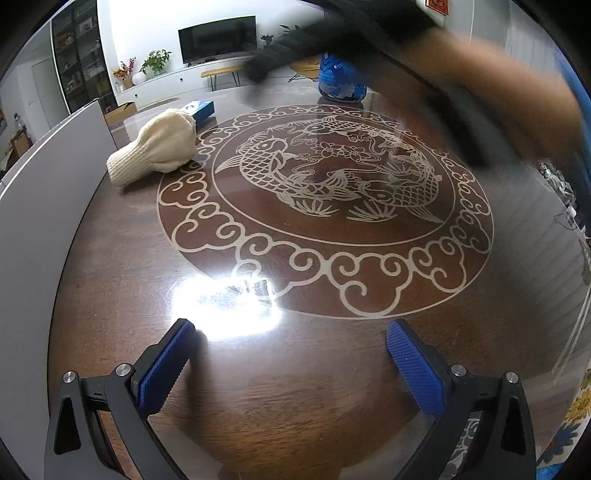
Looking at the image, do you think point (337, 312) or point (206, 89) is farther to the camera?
point (206, 89)

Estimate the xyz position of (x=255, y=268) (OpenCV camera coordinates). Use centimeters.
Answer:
(-2.1, 1.1, 14.3)

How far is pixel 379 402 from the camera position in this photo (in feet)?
0.299

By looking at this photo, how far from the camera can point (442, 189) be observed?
7.61 inches

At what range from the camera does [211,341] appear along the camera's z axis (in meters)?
0.115

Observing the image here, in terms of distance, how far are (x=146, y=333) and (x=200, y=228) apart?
8.8 cm

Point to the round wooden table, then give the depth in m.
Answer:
(296, 369), 0.106 m

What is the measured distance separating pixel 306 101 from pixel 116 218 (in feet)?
1.139

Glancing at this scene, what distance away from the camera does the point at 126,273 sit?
0.140 metres

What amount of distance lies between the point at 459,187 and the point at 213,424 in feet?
1.008

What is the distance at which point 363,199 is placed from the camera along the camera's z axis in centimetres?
18.0

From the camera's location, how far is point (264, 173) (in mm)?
203

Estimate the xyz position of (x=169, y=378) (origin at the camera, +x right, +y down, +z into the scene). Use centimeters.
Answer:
(-5.2, 5.6, 7.8)

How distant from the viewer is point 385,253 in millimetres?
147

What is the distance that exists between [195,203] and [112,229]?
91 mm

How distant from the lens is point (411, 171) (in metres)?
0.210

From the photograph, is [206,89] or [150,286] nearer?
[150,286]

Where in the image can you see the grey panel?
(44, 207)

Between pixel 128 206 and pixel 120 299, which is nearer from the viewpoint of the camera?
pixel 120 299
